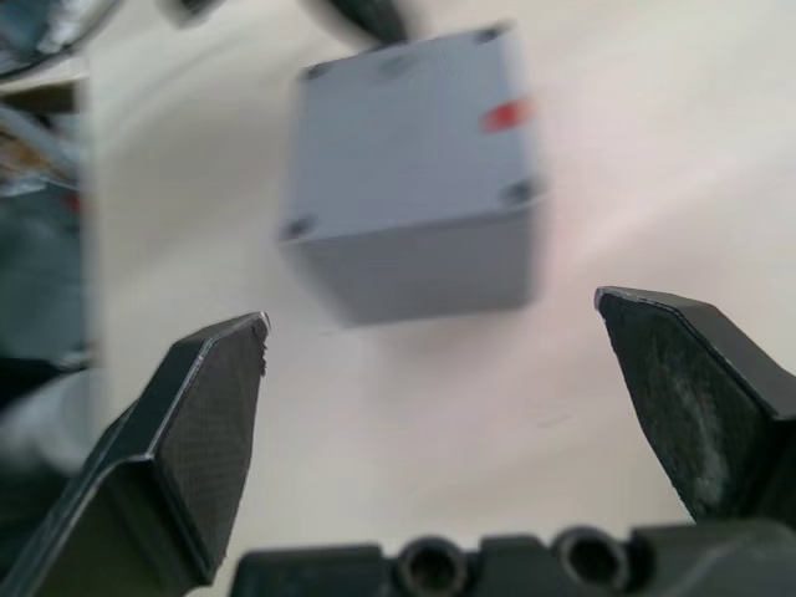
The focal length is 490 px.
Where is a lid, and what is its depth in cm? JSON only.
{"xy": [404, 136], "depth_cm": 13.8}
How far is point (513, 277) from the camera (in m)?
0.15
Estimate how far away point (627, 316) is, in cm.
9.2
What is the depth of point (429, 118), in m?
0.14
